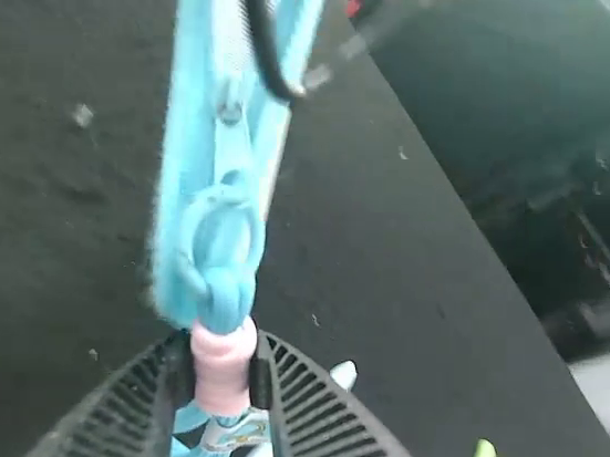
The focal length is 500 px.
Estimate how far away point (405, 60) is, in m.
0.764
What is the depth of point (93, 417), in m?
0.093
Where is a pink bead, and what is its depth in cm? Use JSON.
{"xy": [223, 366], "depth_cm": 12.3}
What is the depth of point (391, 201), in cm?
42.7
